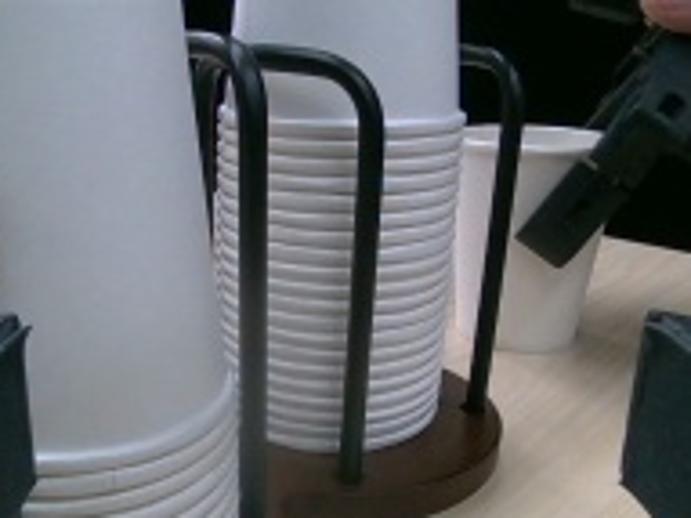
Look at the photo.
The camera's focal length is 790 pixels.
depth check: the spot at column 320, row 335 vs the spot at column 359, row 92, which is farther spot at column 320, row 335
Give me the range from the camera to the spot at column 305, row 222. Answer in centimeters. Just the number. 21.8
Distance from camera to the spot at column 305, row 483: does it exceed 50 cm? no
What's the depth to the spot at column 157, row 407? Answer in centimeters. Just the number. 15.6
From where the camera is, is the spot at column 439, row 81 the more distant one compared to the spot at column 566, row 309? no
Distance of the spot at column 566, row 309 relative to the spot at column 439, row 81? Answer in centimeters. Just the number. 16.0
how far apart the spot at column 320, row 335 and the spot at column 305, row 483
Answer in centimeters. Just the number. 4.3
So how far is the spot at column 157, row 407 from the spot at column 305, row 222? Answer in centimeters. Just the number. 7.9
